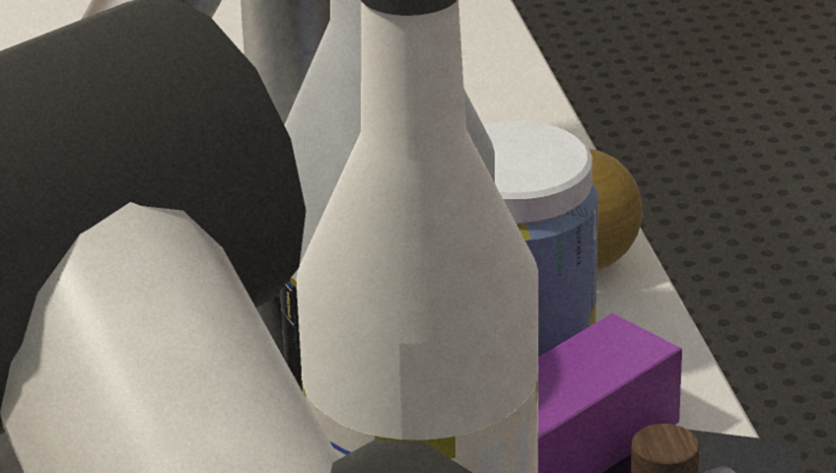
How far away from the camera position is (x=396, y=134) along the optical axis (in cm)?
71.0

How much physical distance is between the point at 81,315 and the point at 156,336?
0.76 inches

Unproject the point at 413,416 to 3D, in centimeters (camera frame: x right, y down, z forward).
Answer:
(-0.1, 5.5, 73.6)

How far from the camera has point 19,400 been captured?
571 millimetres

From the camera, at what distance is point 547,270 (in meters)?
0.989

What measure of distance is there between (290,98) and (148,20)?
18.24 inches

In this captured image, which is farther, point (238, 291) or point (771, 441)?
point (771, 441)

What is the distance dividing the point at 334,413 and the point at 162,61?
0.177 metres

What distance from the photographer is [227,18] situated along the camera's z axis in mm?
1331

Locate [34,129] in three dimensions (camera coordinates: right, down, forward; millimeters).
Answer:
(-93, -26, 582)

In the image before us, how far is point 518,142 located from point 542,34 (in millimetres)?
2308

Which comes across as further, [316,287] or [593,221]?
[593,221]

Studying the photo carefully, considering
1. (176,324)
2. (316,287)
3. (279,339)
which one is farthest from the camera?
(279,339)

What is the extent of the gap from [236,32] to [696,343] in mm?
382

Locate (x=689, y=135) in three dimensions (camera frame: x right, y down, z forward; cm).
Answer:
(34.5, -12.8, 305.1)

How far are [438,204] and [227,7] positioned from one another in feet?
2.123

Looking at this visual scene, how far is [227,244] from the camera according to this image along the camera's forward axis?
1.990 feet

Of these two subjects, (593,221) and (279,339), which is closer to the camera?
(279,339)

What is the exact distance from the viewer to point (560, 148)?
1003mm

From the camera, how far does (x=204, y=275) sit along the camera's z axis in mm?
581

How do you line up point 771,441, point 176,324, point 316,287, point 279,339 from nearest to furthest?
1. point 176,324
2. point 316,287
3. point 279,339
4. point 771,441

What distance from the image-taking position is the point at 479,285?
28.54 inches

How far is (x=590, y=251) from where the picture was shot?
3.292 feet
